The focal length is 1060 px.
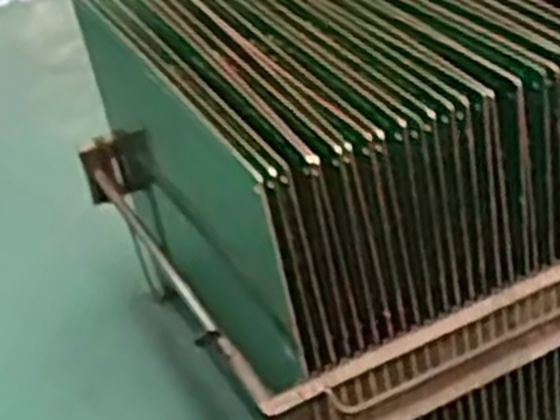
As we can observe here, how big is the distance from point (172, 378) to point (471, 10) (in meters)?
0.537

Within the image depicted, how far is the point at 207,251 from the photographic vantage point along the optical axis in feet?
3.662

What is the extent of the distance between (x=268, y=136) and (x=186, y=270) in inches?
15.32

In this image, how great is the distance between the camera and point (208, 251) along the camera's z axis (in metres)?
1.114

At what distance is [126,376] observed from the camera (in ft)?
3.875

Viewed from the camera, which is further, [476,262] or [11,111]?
[11,111]

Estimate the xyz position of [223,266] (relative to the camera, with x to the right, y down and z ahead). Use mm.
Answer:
(-57, 56, 1085)

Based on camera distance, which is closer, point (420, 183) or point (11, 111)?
point (420, 183)

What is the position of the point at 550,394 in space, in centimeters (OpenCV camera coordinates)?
(25.7, 17.6, 100.2)

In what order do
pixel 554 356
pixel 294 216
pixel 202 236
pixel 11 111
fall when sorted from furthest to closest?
pixel 11 111
pixel 202 236
pixel 554 356
pixel 294 216

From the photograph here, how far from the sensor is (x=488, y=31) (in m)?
0.860

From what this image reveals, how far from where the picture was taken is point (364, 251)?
827mm

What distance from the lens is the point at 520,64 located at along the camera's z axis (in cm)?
81.8

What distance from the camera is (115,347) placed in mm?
1218

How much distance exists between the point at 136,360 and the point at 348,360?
0.430 m

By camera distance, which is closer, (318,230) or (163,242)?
(318,230)

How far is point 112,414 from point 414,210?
460 mm

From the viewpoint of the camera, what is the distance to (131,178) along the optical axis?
1244 millimetres

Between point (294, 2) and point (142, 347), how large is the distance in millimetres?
456

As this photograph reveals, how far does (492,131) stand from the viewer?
817 millimetres

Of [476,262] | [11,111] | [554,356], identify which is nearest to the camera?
[476,262]

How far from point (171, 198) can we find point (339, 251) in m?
0.406

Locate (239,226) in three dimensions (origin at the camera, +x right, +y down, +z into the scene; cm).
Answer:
(-3.9, 1.5, 104.1)
